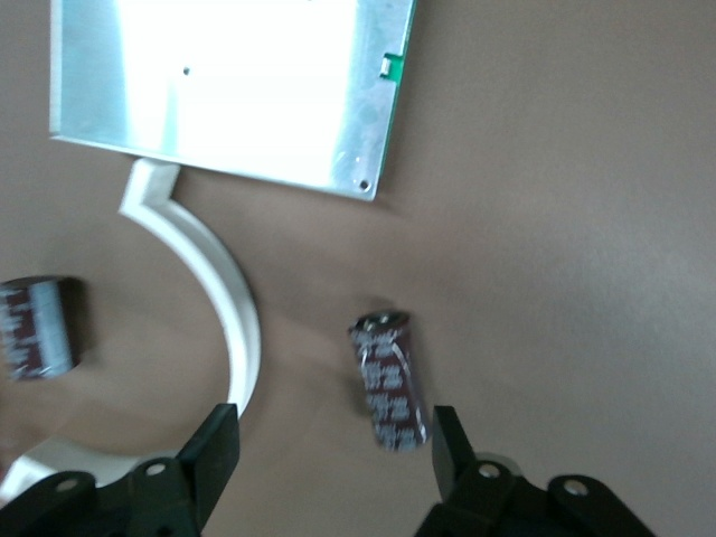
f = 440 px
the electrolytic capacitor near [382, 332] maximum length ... 7cm
